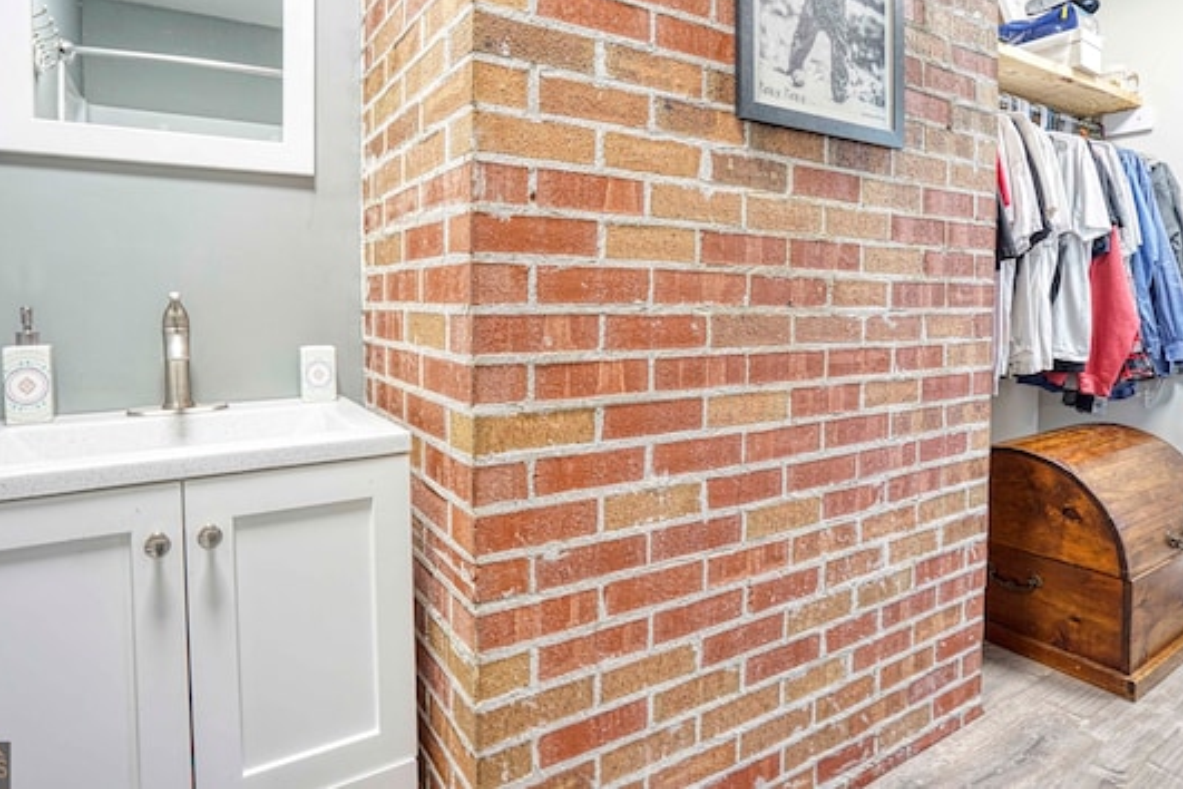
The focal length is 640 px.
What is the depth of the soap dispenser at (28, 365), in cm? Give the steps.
Edge pixels: (26, 306), (30, 424)
Real size ≈ 23.6 cm
Apparent size = sqrt((30 - 26)^2 + (424 - 306)^2) = 118 px
Distance = focal length * real size / apparent size = 640 * 23.6 / 118 = 128.0 cm
